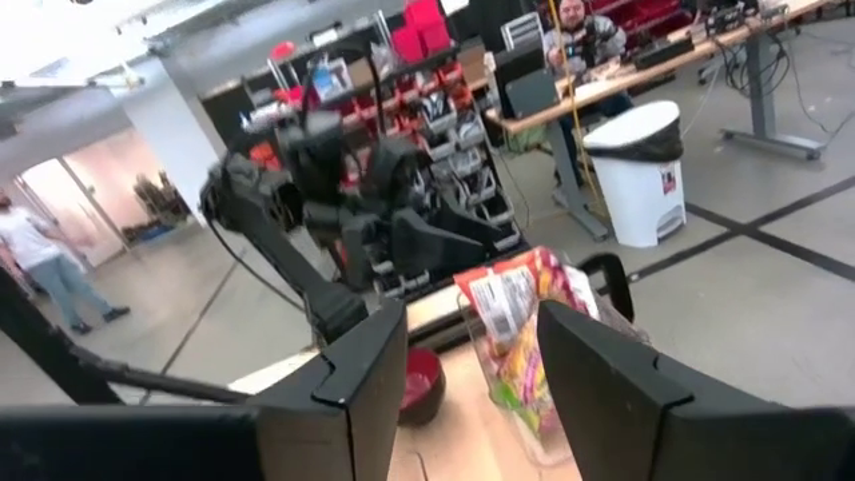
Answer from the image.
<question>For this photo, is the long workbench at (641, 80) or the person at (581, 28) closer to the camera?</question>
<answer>The long workbench</answer>
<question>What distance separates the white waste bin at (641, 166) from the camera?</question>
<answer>1.915 m</answer>
